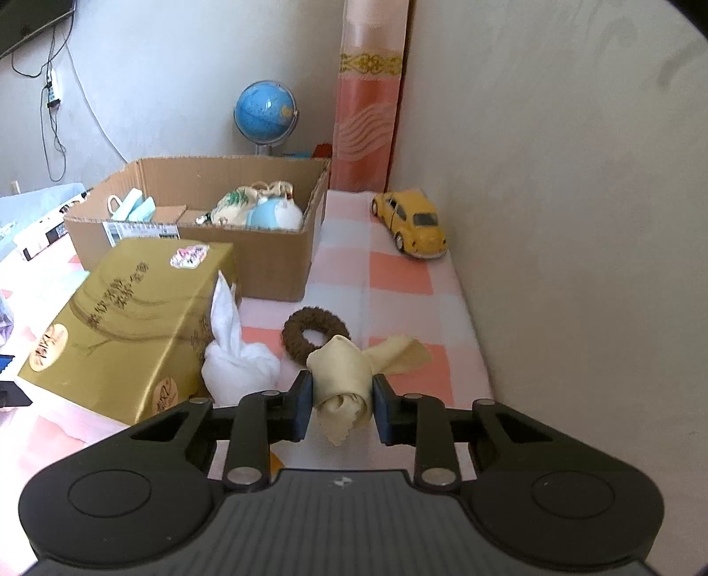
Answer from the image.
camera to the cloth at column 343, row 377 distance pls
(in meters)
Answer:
I'd say 0.126 m.
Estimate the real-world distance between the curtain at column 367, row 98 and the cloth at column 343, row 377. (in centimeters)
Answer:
Estimated: 72.1 cm.
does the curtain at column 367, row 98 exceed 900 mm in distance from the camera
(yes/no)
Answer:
no
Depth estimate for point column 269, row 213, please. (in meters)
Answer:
Approximately 0.227 m.
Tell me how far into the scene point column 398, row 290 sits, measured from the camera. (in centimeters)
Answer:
Point column 398, row 290 sits about 26.9 cm away.
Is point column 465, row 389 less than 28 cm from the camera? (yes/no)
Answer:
yes
